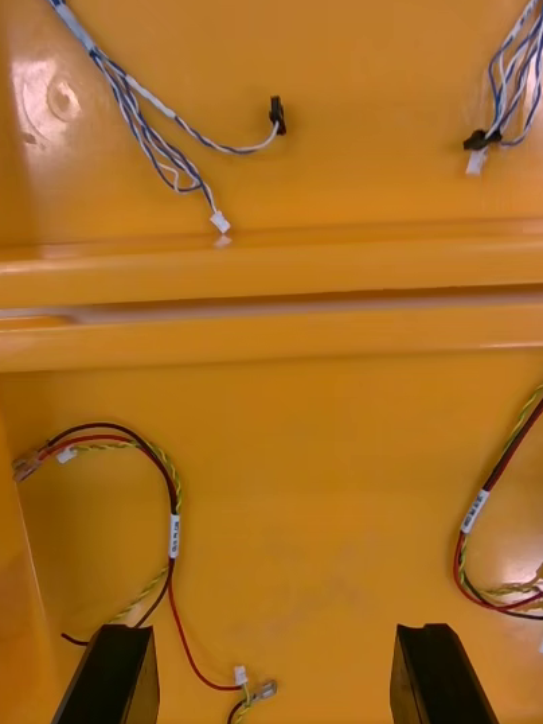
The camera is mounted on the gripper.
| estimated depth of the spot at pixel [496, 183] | 219 mm |
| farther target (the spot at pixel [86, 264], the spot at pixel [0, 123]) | The spot at pixel [0, 123] |
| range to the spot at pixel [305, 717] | 290 mm |
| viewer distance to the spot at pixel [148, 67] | 211 mm |
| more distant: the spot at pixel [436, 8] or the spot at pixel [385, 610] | The spot at pixel [385, 610] |
